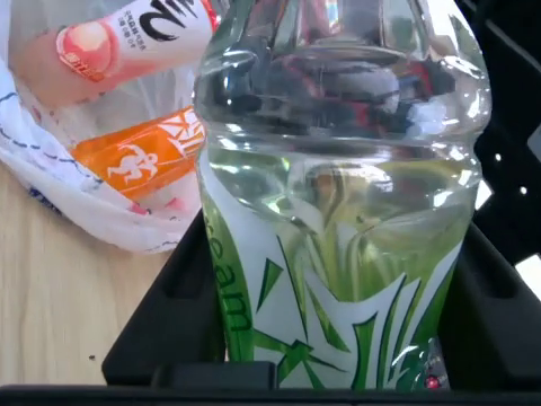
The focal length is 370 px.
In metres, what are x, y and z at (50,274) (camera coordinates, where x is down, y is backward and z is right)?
(0.047, -0.257, -0.144)

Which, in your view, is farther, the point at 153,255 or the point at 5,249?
the point at 153,255

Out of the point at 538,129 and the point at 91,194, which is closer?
the point at 91,194

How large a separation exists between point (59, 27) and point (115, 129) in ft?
0.319

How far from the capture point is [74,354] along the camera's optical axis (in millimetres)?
244

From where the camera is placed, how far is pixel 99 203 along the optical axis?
11.05 inches

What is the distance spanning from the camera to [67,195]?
10.47 inches

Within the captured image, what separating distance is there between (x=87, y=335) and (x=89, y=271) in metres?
0.056

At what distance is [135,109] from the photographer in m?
0.386

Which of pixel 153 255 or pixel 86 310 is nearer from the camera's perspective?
pixel 86 310

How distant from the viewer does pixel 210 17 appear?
13.40 inches

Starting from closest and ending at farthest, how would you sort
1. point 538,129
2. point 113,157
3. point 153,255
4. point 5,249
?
point 5,249, point 113,157, point 153,255, point 538,129

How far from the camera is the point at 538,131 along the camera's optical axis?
255.4cm

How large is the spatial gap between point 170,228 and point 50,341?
0.135m

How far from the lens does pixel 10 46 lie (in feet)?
1.076

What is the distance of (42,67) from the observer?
33.1 centimetres

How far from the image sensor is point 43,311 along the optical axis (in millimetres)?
234

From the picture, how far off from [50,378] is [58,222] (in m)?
0.117

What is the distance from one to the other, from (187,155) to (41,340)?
0.542 feet

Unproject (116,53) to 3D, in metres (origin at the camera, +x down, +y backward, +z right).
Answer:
(-0.133, -0.339, -0.135)

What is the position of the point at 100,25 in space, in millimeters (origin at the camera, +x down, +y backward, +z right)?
(-157, -339, -148)

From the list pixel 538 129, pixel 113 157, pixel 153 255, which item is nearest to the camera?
pixel 113 157

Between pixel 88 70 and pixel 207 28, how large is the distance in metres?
0.111
